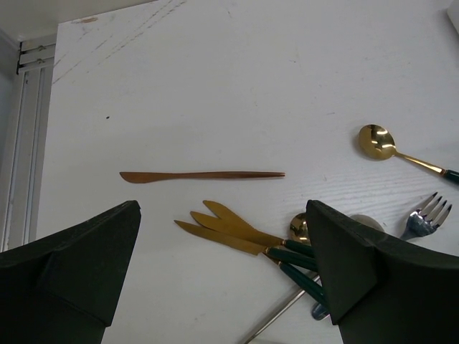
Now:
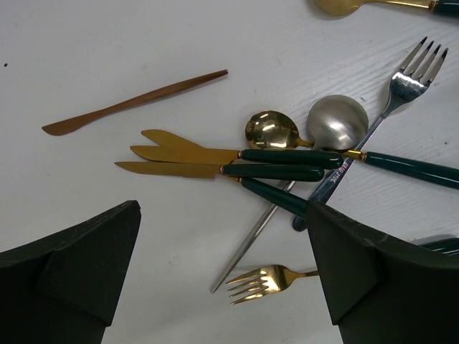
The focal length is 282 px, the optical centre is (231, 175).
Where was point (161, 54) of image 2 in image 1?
[235, 147]
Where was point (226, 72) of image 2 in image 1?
[283, 174]
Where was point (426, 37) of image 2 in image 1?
[437, 192]
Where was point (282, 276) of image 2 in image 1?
out of view
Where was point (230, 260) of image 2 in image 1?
[252, 330]
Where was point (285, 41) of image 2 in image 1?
[333, 165]
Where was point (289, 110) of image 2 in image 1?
hidden
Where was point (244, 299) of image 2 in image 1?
out of view
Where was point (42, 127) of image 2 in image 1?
[120, 172]
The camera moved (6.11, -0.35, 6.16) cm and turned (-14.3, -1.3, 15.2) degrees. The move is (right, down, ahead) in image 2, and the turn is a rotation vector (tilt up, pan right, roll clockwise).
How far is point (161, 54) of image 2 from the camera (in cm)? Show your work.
Same point in image 1: (235, 147)
Lens distortion: small
Corrected for the turn = (235, 147) rotated by (14.3, 1.3, -15.2) degrees = (224, 72)
Shift in x = 224 - 161 = 63 px
Pixels from centre = 224 - 231 = -7 px
Depth = (focal length * move right - pixels from centre * move ahead) / shift = (282 * 6.11 - (-7) * 6.16) / 63 = (1723.02 - (-43.12)) / 63 = 1766.14 / 63 = 28.0 cm
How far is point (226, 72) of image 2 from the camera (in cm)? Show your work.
Same point in image 1: (283, 174)
Lens distortion: small
Corrected for the turn = (283, 174) rotated by (14.3, 1.3, -15.2) degrees = (280, 87)
Shift in x = 280 - 226 = 54 px
Pixels from centre = 280 - 231 = 49 px
Depth = (focal length * move right - pixels from centre * move ahead) / shift = (282 * 6.11 - 49 * 6.16) / 54 = (1723.02 - 301.84) / 54 = 1421.18 / 54 = 26.3 cm
